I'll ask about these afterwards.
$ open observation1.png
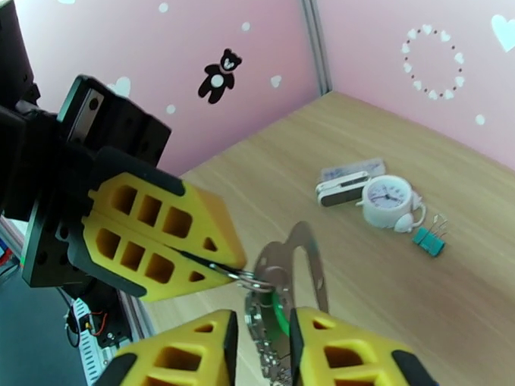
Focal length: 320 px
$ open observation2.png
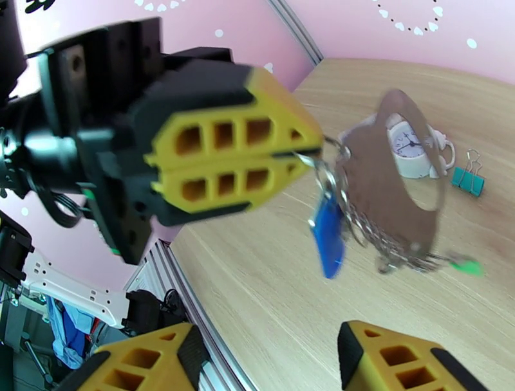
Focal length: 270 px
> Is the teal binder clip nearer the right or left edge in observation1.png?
Right.
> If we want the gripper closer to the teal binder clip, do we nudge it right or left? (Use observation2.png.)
Right.
